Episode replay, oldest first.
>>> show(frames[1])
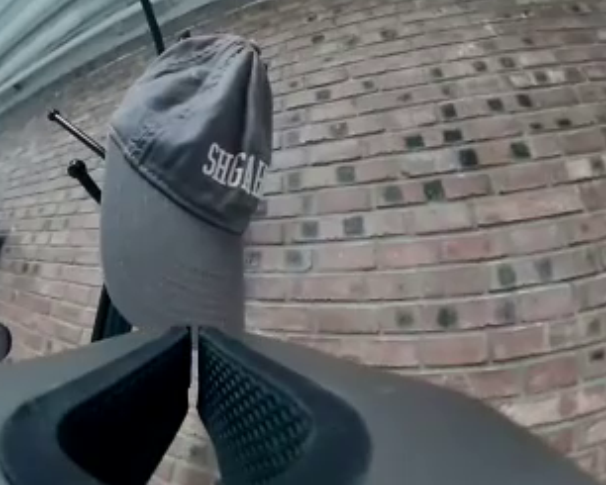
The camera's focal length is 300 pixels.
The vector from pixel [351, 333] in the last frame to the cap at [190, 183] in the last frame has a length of 48.0 cm.
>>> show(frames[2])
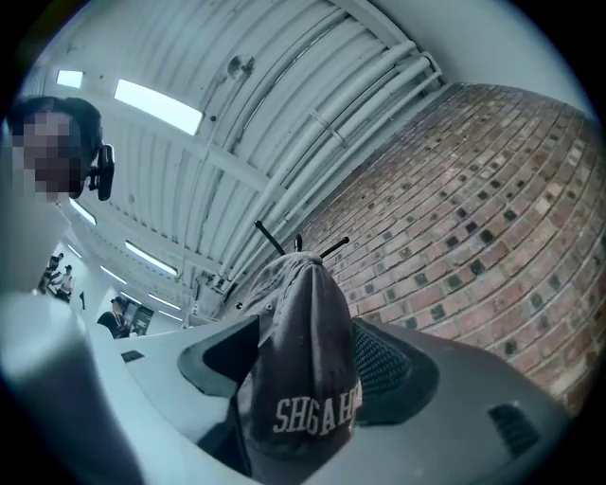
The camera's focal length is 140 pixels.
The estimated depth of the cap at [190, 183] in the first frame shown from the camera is 17.2 cm.
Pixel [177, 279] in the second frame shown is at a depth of 256.1 cm.
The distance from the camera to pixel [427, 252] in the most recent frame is 40.2 cm.
